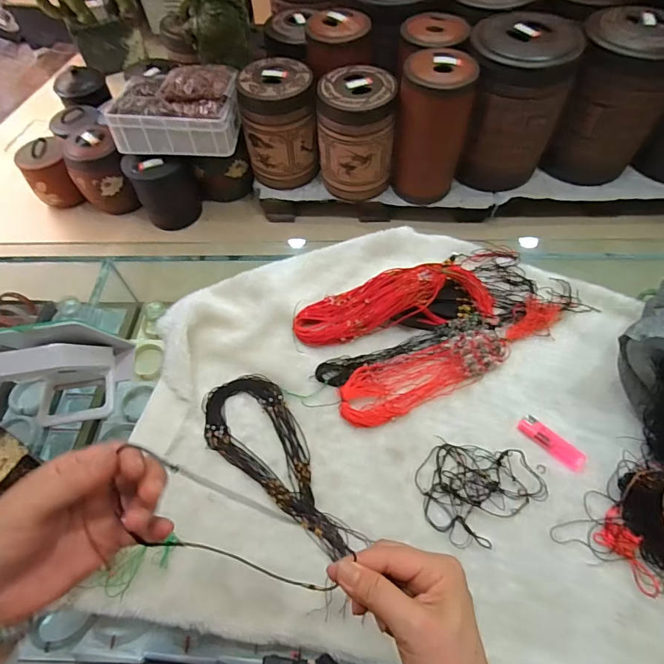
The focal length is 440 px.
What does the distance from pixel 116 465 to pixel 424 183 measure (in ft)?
5.74

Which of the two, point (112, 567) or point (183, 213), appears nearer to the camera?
point (112, 567)

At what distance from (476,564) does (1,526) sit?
0.42 m

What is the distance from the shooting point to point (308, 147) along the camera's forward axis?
1749 mm

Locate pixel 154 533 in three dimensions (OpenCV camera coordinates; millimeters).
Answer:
(-111, 126, 271)

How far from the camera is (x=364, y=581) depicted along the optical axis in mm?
282

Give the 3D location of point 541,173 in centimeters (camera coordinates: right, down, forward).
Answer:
(87.1, -65.6, 180.6)

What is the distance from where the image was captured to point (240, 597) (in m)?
0.46

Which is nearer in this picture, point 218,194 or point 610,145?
point 610,145

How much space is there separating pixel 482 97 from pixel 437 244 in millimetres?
1147

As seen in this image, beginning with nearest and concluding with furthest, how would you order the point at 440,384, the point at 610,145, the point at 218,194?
the point at 440,384
the point at 610,145
the point at 218,194

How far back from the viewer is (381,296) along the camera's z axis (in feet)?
1.98

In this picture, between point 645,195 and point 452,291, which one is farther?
point 645,195

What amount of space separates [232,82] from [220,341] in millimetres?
1401

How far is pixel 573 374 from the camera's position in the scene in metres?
0.57

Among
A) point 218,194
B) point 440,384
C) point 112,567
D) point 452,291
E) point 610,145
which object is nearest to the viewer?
point 112,567

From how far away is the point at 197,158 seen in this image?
5.960ft

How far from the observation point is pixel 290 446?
534mm

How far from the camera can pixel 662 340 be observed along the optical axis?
44.3cm

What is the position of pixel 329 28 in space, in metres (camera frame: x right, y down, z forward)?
(-0.009, -1.126, 1.625)

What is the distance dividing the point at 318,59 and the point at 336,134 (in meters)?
0.33

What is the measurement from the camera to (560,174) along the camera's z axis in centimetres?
178.3

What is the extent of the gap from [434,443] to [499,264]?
0.971 feet
